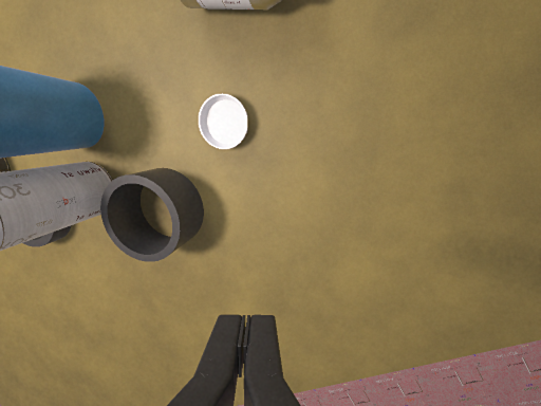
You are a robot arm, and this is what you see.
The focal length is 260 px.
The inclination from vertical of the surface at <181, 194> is 0°.
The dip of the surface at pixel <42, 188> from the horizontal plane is 90°.
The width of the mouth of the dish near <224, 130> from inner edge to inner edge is 49 mm.
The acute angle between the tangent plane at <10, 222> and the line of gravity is 0°.
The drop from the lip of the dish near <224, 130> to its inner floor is 9 mm.
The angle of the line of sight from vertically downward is 21°.
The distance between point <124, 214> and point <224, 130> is 148 mm.
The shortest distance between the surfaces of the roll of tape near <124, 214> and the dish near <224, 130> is 52 mm.
